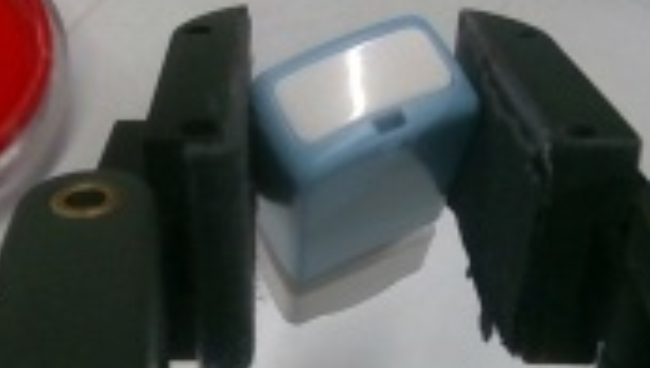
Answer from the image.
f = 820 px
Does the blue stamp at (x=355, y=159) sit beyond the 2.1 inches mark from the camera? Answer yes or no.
yes
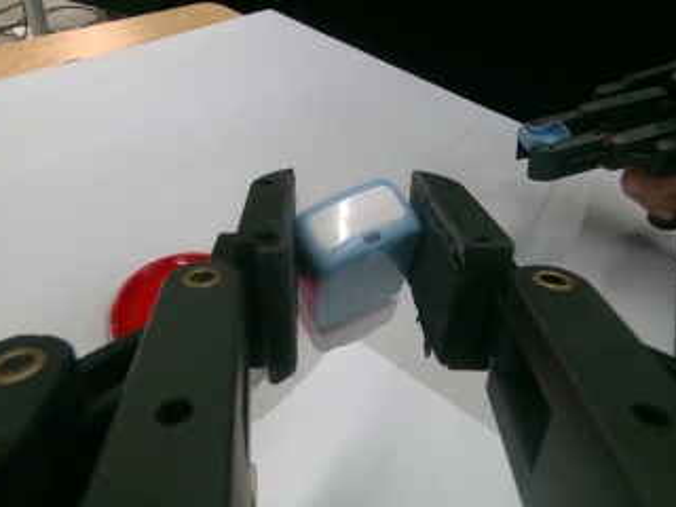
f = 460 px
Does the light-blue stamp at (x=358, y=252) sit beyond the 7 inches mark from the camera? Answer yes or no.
no
